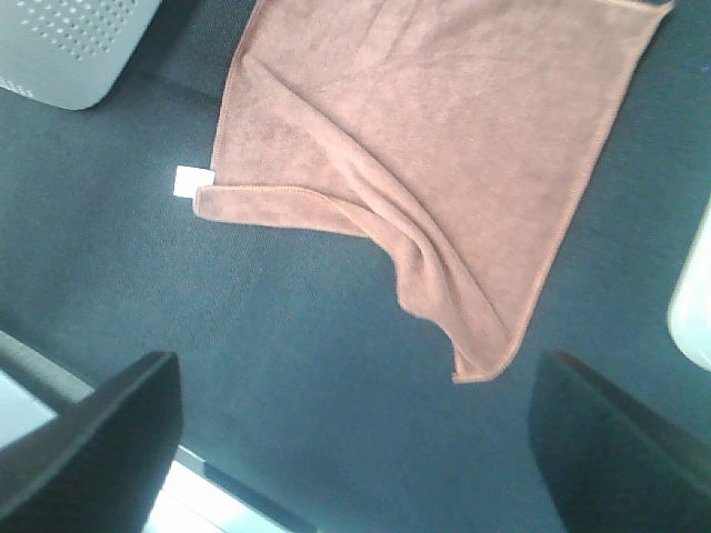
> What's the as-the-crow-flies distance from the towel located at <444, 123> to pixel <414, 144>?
about 1.2 in
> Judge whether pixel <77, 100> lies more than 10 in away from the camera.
yep
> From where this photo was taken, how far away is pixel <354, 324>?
about 18.1 in
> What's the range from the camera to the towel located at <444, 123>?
about 18.4 in
